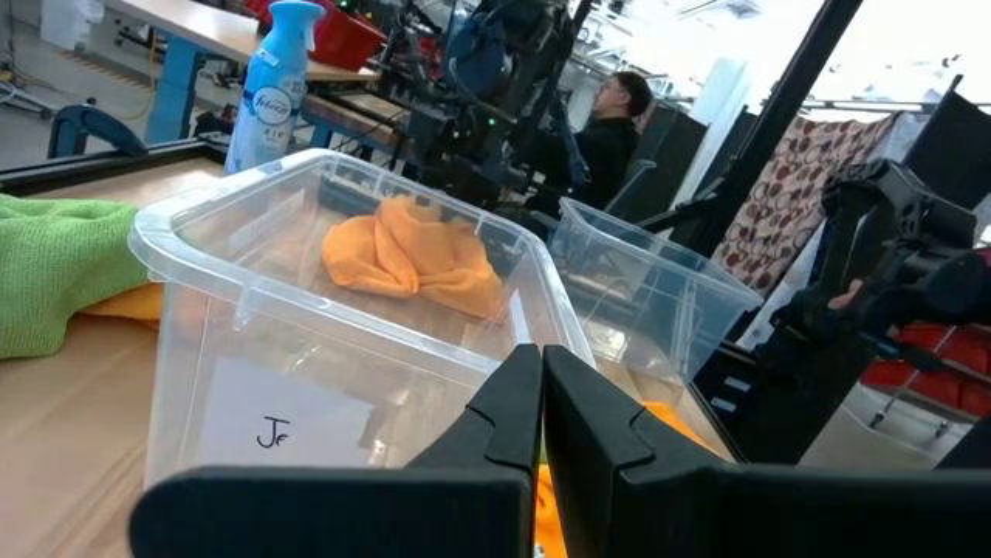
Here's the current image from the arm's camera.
1. Could you estimate how far the white care label seen at (281, 420) is from the fingertips of the gripper? (in centimetres) Digits only.
14.6
2. Could you estimate how far the orange microfiber towel seen at (400, 254) is from the fingertips of the gripper? (in centimetres) Digits only.
29.5
3. Could you estimate how far the green towel seen at (70, 265) is from the fingertips of the gripper? (in centimetres) Digits only.
31.1
